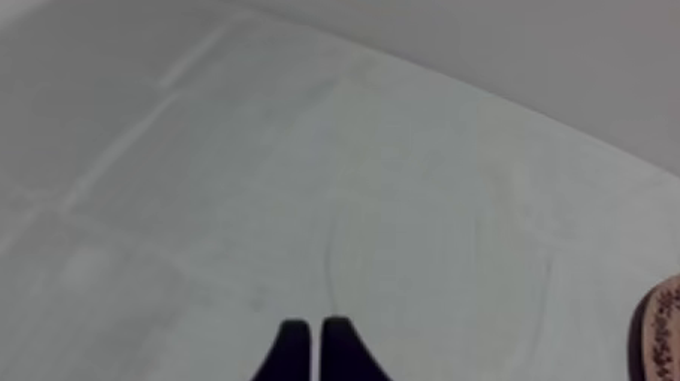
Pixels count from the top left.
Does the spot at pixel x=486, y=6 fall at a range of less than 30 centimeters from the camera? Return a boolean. False
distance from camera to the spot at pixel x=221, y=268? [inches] 14.4 inches.
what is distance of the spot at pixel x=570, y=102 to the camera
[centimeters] 65.6 centimeters.
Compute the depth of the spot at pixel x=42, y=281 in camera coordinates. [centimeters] 31.7 centimeters.
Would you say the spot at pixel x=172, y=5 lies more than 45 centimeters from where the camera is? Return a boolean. True
